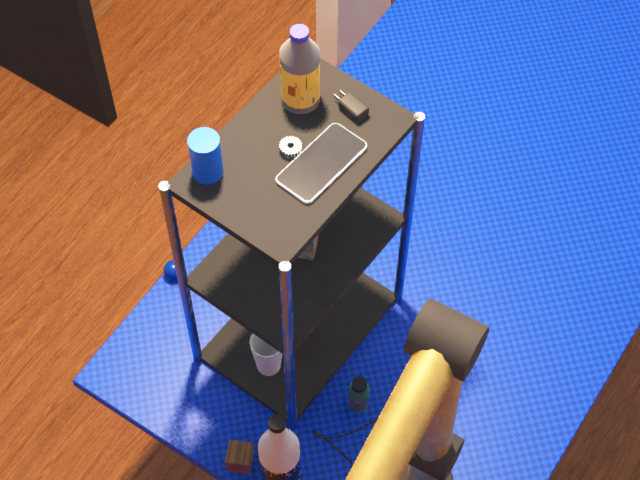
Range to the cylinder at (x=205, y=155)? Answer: 1.84m
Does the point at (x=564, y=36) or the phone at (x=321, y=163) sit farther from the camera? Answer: the point at (x=564, y=36)
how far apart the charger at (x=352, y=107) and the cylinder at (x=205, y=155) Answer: 0.28m
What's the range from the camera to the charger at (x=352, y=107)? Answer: 1.96m
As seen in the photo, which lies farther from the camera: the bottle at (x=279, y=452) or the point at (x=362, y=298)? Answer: the point at (x=362, y=298)
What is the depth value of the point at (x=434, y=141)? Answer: 2.74m
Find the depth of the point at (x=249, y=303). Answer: 2.15m
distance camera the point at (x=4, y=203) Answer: 3.41m
